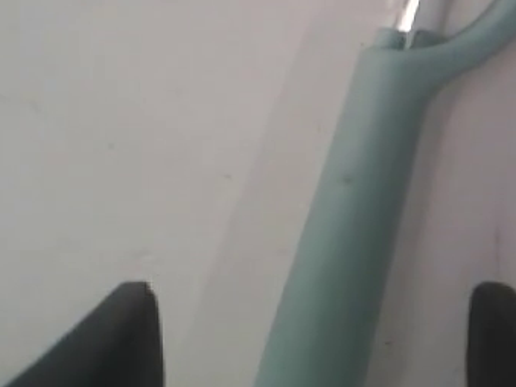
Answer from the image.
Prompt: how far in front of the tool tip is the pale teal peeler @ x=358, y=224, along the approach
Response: about 4 cm

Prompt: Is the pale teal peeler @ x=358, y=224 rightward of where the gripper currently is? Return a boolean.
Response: true

